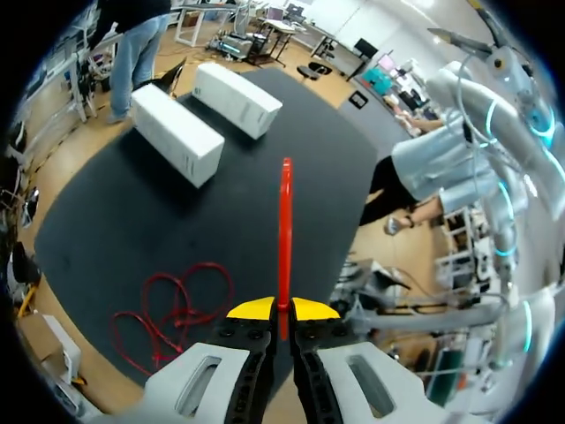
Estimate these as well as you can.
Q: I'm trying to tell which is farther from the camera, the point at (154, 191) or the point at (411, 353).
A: point at (411, 353)
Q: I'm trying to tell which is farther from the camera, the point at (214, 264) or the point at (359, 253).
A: point at (359, 253)
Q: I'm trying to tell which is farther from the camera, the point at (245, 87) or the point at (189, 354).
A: point at (245, 87)
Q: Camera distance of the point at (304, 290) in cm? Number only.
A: 39.9
